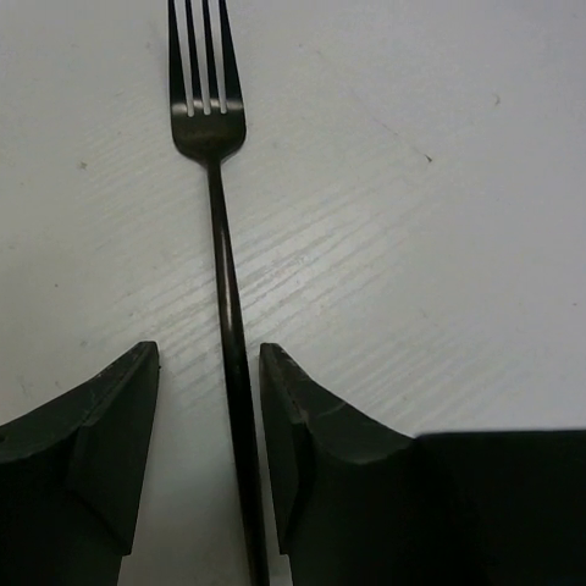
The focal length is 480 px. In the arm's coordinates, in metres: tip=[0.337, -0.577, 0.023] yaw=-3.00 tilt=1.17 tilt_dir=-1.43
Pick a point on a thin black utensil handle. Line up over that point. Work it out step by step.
Thin black utensil handle: pixel (232, 326)
Going straight down, the gripper lands at: (215, 353)
Offset right in the image ≈ 0.005 m
Offset up in the image ≈ 0.008 m
Image right, in the arm's axes = (cos(yaw), sin(yaw)) = (cos(-3.00), sin(-3.00)) = (-0.990, -0.141)
Image up, in the arm's axes = (-sin(yaw), cos(yaw)) = (0.141, -0.990)
Move = offset right · image right + offset up · image up = 0.005 · (-0.990, -0.141) + 0.008 · (0.141, -0.990) = (-0.004, -0.009) m
Target = tip + move = (0.337, -0.577) + (-0.004, -0.009) = (0.333, -0.586) m
Distance to move = √((-0.004)² + (-0.009)²) = 0.010 m
Lined up to begin with (within 0.02 m)? 0.010 < 0.02, so yes
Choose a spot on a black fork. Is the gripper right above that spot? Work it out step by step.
Black fork: pixel (210, 137)
Going straight down, the gripper lands at: (215, 353)
Offset right in the image ≈ -0.001 m
Offset up in the image ≈ 0.075 m
Image right, in the arm's axes = (cos(yaw), sin(yaw)) = (cos(-3.00), sin(-3.00)) = (-0.990, -0.141)
Image up, in the arm's axes = (-sin(yaw), cos(yaw)) = (0.141, -0.990)
Move = offset right · image right + offset up · image up = -0.001 · (-0.990, -0.141) + 0.075 · (0.141, -0.990) = (0.012, -0.074) m
Target = tip + move = (0.337, -0.577) + (0.012, -0.074) = (0.349, -0.651) m
Distance to move = √(0.012² + (-0.074)²) = 0.075 m
Lined up (within 0.02 m)? 0.075 ≥ 0.02, so no
